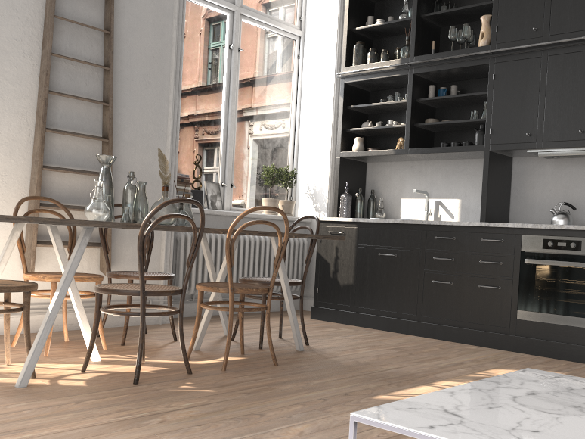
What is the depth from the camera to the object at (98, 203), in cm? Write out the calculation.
Edge pixels: (96, 180), (98, 220)
Physical size across the line of sight ≈ 22.0 cm
Apparent size = √((98 − 96)² + (220 − 180)²) = 40 px
Focal length ≈ 670 px
Distance = focal length × physical size / apparent size = 670 × 22.0 / 40 = 368.5 cm
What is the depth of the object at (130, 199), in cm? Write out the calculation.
Edge pixels: (131, 171), (127, 222)
Physical size across the line of sight ≈ 30.0 cm
Apparent size = √((131 − 127)² + (222 − 171)²) = 51 px
Distance = focal length × physical size / apparent size = 670 × 30.0 / 51 = 394.1 cm
